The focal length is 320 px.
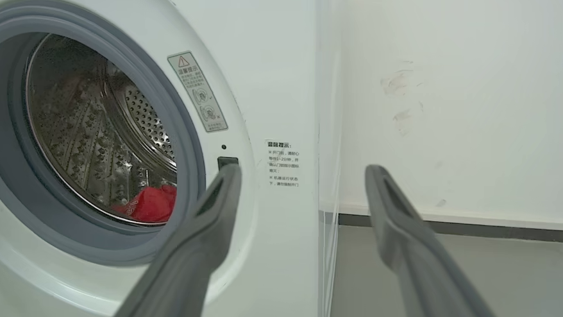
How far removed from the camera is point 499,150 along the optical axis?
834 mm

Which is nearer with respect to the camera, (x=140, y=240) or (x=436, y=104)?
(x=140, y=240)

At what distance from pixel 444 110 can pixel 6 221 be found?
0.963 meters

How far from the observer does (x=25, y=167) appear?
493 millimetres

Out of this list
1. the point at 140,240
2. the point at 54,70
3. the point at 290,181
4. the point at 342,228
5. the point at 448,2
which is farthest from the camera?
the point at 342,228

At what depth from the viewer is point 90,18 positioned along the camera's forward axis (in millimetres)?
317

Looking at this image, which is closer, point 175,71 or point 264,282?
point 175,71

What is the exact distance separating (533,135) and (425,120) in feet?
0.930

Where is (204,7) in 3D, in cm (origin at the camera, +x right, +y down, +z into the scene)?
(-6.5, -12.8, 26.8)

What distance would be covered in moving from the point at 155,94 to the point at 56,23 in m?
0.122

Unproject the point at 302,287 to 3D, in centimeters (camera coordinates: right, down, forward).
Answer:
(2.6, 15.3, 37.1)

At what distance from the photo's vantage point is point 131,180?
707mm

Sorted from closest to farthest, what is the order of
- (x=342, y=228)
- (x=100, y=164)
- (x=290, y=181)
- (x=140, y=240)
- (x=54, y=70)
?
(x=290, y=181) < (x=140, y=240) < (x=54, y=70) < (x=100, y=164) < (x=342, y=228)

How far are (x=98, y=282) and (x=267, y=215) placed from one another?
0.332 metres

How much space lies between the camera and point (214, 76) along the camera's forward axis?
12.14 inches

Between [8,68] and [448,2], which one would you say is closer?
[8,68]

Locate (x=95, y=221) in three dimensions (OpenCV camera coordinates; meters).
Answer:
(-0.308, 0.103, 0.533)

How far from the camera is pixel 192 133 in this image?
346 millimetres

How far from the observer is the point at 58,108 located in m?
0.564

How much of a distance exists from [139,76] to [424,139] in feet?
2.585

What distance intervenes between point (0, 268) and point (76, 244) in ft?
0.517

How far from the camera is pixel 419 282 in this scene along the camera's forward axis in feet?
0.229

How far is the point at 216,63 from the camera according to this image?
287 mm
